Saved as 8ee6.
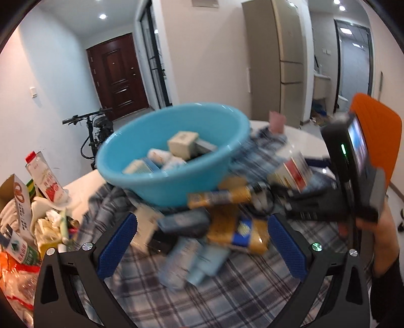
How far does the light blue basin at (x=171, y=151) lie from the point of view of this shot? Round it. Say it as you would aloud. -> thirty-eight centimetres
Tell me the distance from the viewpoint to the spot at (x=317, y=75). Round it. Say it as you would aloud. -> one hundred fifty-nine centimetres
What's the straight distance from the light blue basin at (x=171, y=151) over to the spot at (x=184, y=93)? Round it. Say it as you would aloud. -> one hundred twenty-nine centimetres
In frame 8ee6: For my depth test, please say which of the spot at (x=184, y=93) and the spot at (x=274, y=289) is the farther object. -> the spot at (x=184, y=93)
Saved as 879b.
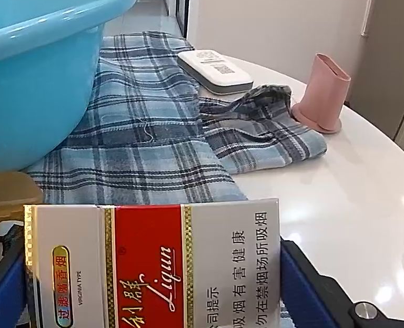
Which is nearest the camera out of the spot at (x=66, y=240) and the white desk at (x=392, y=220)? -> the spot at (x=66, y=240)
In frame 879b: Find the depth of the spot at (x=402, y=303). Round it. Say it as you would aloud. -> seventeen centimetres
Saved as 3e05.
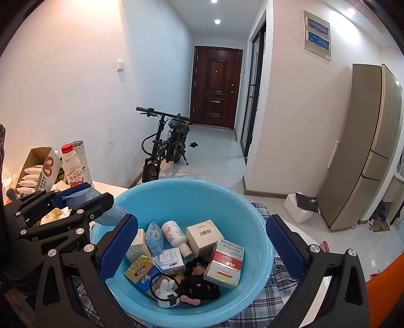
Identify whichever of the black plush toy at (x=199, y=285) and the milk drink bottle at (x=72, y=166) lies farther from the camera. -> the milk drink bottle
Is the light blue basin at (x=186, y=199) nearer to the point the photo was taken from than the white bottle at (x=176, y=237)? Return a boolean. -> false
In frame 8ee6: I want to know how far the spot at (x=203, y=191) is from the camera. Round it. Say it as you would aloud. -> twenty-five centimetres
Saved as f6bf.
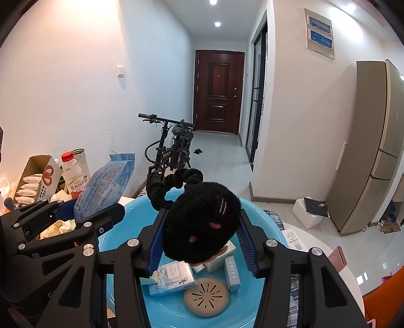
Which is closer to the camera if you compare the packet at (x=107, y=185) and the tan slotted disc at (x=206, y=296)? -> the packet
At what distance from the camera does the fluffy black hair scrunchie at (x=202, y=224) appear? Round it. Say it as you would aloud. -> nine centimetres
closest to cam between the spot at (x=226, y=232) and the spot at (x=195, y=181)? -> the spot at (x=226, y=232)
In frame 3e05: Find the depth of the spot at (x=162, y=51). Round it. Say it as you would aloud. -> one hundred fifty-eight centimetres
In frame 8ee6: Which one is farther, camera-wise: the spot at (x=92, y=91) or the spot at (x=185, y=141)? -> the spot at (x=92, y=91)
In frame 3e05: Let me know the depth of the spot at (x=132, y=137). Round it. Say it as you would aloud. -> one hundred forty-seven centimetres
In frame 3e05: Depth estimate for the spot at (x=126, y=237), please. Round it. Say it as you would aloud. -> nine centimetres
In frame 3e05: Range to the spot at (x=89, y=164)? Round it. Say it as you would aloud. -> ninety-one centimetres
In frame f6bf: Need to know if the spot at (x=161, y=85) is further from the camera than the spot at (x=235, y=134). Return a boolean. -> false
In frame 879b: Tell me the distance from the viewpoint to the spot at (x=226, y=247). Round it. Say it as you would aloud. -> ten centimetres
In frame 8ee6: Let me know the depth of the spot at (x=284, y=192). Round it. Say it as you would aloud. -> nineteen centimetres
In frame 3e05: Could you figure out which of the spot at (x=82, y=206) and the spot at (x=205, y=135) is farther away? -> the spot at (x=205, y=135)
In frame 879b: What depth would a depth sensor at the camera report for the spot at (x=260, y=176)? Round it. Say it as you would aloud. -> twenty-five centimetres
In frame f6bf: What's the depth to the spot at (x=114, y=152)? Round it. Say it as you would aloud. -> one hundred seventeen centimetres
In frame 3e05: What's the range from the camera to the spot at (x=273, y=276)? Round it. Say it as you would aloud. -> twenty-five centimetres
